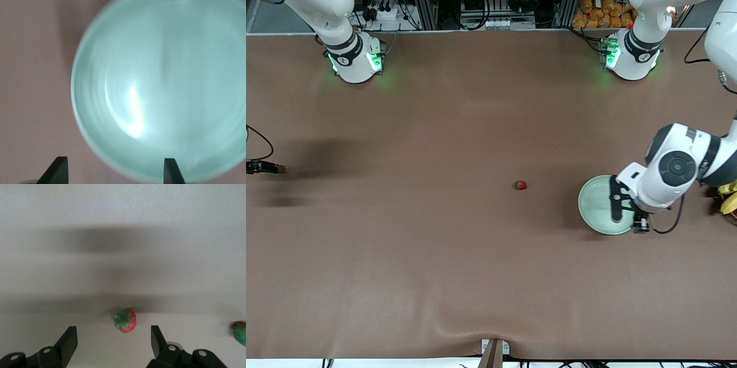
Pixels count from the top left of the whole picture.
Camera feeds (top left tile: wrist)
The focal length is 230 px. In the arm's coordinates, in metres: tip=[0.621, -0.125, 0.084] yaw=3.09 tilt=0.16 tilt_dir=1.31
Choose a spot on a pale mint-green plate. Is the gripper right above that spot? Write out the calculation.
Pale mint-green plate: pixel (177, 79)
Spot straight below the gripper: (122, 127)
Error right in the image: about 0.058 m
Error up in the image: about 0.053 m
Image right, in the arm's axes = (cos(yaw), sin(yaw)) = (cos(3.09), sin(3.09)) = (-0.999, 0.052)
Image up, in the arm's axes = (-sin(yaw), cos(yaw)) = (-0.052, -0.999)
Move = error right * image right + error up * image up = 0.058 * (-0.999, 0.052) + 0.053 * (-0.052, -0.999) = (-0.061, -0.050) m
Target = tip + move = (0.621, -0.125) + (-0.061, -0.050) = (0.560, -0.175) m
Length of the move = sqrt((-0.061)^2 + (-0.050)^2) = 0.079 m
Lined up (within 0.02 m)? 0.079 >= 0.02, so no
